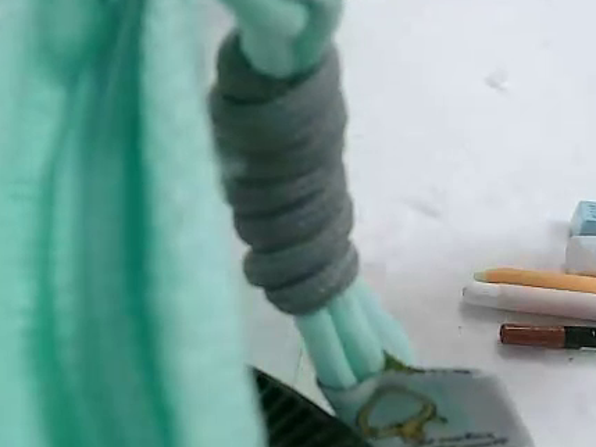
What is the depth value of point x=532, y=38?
About 47.9 cm

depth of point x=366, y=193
About 36.3 cm

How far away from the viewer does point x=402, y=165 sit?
About 37.9 cm

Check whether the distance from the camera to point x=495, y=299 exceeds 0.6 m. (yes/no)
No

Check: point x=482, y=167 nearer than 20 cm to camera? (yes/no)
No

